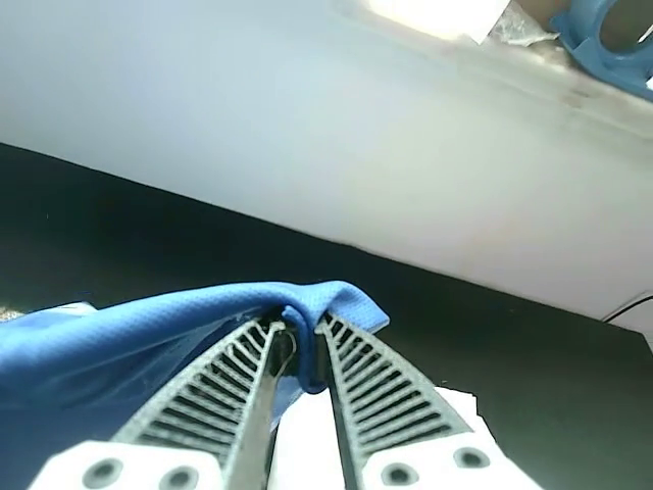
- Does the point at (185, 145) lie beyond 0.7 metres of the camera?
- No.
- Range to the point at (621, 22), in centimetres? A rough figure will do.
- ~44 centimetres.
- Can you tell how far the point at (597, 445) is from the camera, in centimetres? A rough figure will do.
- ~45 centimetres.
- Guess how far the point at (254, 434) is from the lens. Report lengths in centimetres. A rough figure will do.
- ~9 centimetres.
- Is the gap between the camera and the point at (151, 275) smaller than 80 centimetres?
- Yes.
